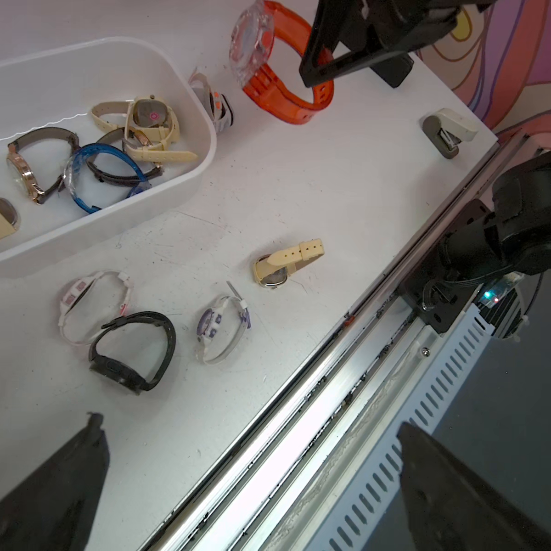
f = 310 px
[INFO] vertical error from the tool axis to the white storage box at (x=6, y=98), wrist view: up 9 centimeters
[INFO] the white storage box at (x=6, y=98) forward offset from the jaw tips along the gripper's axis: 26 centimeters
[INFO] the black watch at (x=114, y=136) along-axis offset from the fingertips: 27 centimeters
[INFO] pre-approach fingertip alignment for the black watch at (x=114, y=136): left 14 centimeters / up 6 centimeters
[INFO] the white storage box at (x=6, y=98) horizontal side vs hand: left
